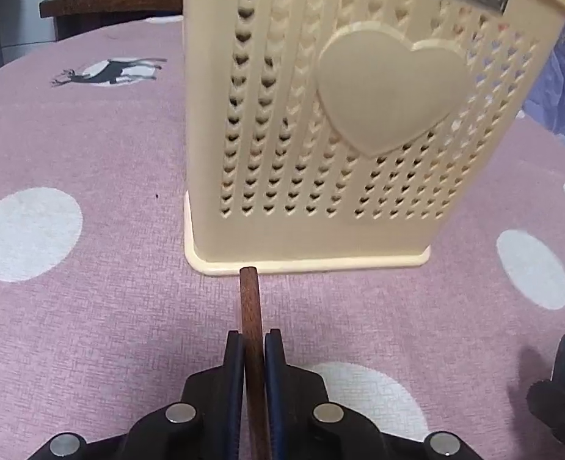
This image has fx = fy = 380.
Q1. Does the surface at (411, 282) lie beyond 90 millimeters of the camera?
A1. Yep.

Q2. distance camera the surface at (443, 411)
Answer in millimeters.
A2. Along the camera's viewing axis, the surface at (443, 411) is 141 millimeters out.

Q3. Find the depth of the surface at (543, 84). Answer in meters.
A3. The surface at (543, 84) has a depth from the camera of 0.67 meters.

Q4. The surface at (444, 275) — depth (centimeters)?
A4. The distance between the lens and the surface at (444, 275) is 20 centimeters.

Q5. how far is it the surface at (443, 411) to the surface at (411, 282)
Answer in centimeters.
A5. Taking depth into account, the surface at (443, 411) and the surface at (411, 282) are 7 centimeters apart.

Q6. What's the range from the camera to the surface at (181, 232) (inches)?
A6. Along the camera's viewing axis, the surface at (181, 232) is 7 inches out.

